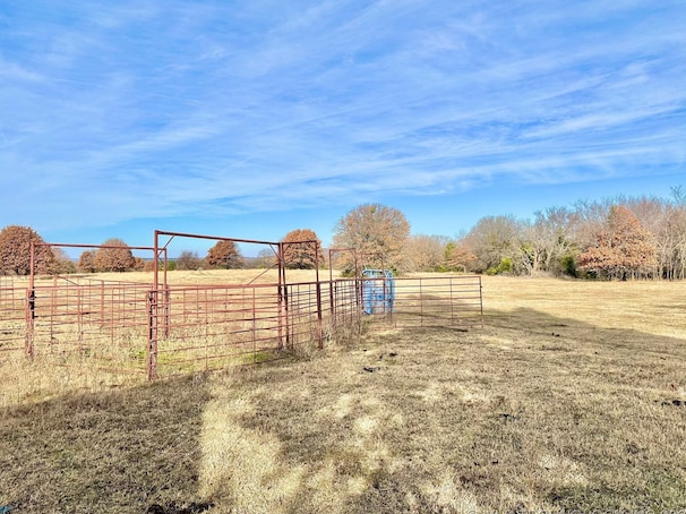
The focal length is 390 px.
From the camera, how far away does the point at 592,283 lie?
104ft

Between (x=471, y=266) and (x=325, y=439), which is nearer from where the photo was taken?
(x=325, y=439)

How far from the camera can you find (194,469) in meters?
3.38

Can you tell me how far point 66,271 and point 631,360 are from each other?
32054mm

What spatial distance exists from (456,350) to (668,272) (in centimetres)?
3709

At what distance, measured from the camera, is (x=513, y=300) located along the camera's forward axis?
19757 millimetres

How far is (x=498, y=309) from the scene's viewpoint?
631 inches

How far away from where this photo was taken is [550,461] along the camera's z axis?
3.50m

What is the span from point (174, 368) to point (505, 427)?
17.0 feet

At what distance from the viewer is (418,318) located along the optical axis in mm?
13410

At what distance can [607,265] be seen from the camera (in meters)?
35.5

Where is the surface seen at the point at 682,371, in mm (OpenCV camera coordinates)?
(5408, 1842, 6367)

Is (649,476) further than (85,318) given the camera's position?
No

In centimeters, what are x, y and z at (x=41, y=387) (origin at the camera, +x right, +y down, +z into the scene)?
(-415, 180, 532)

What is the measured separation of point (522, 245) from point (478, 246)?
5737 mm

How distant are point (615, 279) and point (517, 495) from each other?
3988 centimetres

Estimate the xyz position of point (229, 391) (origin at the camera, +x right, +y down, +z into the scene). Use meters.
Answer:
(-1.57, 1.86, 5.39)

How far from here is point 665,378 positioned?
19.7 feet

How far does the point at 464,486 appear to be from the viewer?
3123 mm

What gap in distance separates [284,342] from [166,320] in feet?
9.90

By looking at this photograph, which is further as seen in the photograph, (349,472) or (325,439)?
(325,439)

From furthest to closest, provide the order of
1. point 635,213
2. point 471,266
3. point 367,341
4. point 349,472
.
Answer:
point 471,266, point 635,213, point 367,341, point 349,472

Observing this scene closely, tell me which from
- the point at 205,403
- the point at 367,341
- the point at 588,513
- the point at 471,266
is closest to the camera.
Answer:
the point at 588,513
